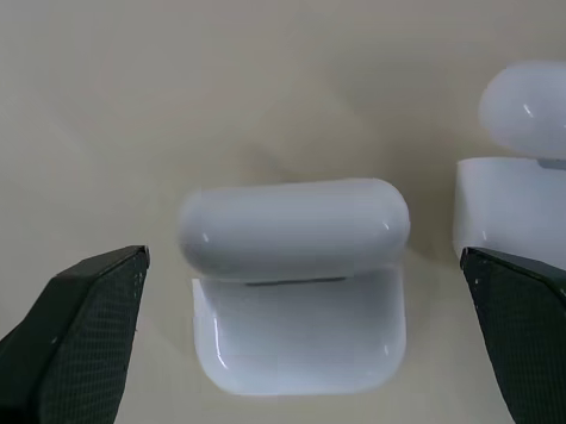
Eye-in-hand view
[request] Tell me the distance from the viewpoint to the spot at pixel (304,369).
[reply] 9.5 centimetres
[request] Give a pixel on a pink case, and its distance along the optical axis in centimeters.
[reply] pink case not visible
[request] Calculate the distance from the spot at pixel (313,390) to the spot at pixel (511,349).
[reply] 3.8 centimetres
[request] Range to the white case seen at (300,281)?
[reply] 9.6 centimetres
